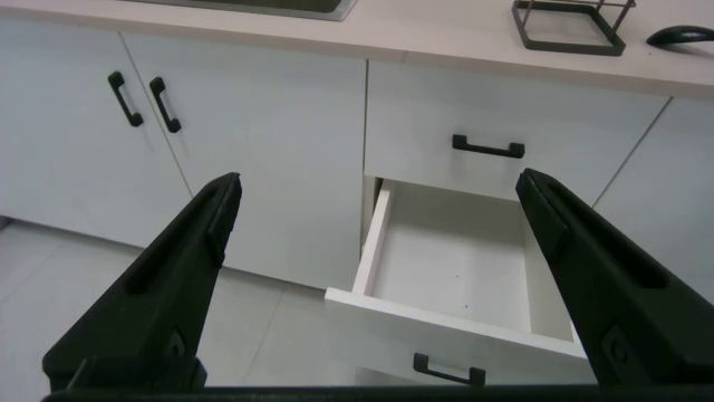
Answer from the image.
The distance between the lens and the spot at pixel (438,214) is 78.8cm.
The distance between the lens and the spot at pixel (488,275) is 69.7cm.
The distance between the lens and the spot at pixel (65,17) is 52.8cm.
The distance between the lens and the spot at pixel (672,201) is 53.0cm.
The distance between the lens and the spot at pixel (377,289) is 67.2cm.
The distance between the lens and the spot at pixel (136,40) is 54.4cm.
